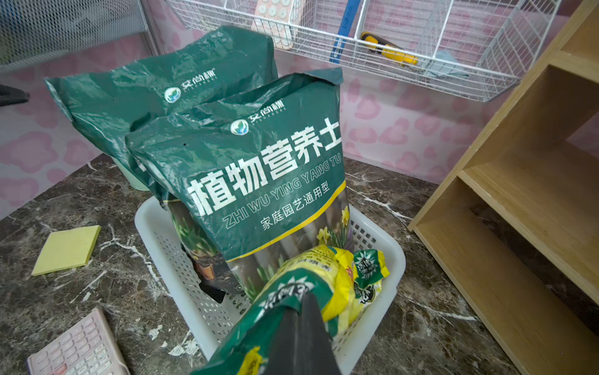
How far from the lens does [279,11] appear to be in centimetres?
38.5

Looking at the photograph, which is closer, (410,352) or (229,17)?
(410,352)

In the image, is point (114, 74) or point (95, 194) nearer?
point (114, 74)

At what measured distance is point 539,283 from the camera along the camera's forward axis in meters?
0.376

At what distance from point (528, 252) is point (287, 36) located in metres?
0.632

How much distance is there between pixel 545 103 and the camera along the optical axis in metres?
0.268

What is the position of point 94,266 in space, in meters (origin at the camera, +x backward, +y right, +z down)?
(-0.371, -0.358, 0.128)

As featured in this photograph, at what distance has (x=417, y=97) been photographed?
48.5 cm

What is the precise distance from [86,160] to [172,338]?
0.527 m

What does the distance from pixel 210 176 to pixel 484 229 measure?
0.546 meters

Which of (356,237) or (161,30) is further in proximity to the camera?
(161,30)

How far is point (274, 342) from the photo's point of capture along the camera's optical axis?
0.066 m

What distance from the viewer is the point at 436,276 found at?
1.298ft

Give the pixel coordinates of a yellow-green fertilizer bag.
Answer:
(343, 278)

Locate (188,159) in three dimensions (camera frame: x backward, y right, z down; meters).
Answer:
(-0.193, -0.100, -0.025)

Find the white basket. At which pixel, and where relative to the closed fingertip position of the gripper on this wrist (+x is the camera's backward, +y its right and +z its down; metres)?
(382, 311), offset (-0.157, 0.103, 0.087)

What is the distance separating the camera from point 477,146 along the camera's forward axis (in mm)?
292

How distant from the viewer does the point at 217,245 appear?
194 millimetres

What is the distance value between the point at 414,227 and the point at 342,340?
0.288 m
